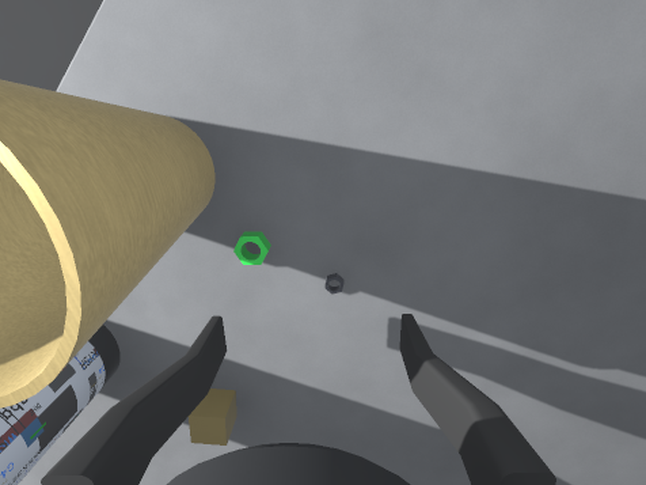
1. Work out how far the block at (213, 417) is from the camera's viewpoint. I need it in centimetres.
Approximately 20.4 centimetres
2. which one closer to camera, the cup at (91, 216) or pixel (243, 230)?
The cup at (91, 216)
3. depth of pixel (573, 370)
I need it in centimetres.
Approximately 20.6 centimetres
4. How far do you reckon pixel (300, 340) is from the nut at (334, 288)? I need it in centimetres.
Approximately 4.2 centimetres
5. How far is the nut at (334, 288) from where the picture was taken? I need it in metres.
Approximately 0.193 metres
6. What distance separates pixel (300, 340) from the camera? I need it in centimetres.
Approximately 20.8 centimetres
